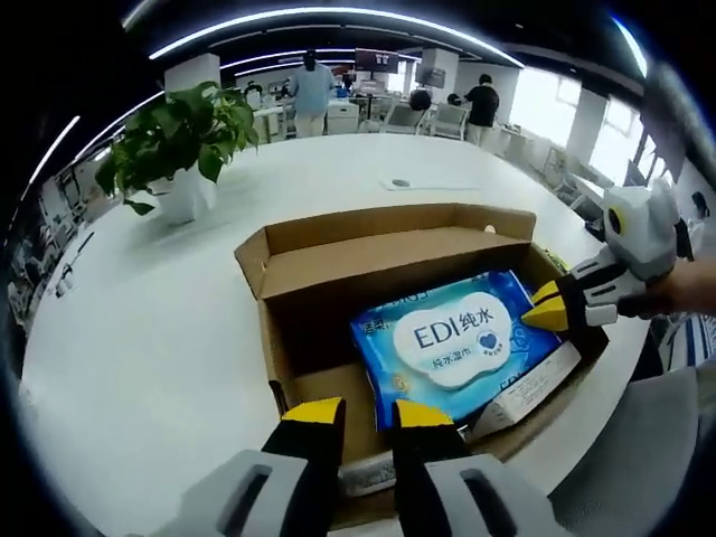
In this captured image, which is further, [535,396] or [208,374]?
[208,374]

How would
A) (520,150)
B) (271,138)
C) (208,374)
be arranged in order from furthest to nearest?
1. (520,150)
2. (271,138)
3. (208,374)

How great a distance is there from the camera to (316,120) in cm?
207.3

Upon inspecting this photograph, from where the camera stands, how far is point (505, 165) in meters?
0.790

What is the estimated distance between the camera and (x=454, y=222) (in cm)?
36.0

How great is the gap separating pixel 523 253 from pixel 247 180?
2.022 feet

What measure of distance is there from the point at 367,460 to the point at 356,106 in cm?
313.4

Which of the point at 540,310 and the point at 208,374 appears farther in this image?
the point at 208,374

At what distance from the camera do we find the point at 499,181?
1.999 feet

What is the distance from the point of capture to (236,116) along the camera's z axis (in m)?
0.297

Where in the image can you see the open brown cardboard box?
(380,241)

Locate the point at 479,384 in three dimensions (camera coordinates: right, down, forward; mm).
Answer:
(84, 71, 157)

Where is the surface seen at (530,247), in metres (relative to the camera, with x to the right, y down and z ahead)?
(0.191, -0.052, 0.228)

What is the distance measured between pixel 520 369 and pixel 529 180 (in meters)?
0.912

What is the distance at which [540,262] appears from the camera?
21.9 centimetres

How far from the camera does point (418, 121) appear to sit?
6.597ft

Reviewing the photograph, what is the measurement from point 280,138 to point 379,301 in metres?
3.130

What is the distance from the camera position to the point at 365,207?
0.414 m
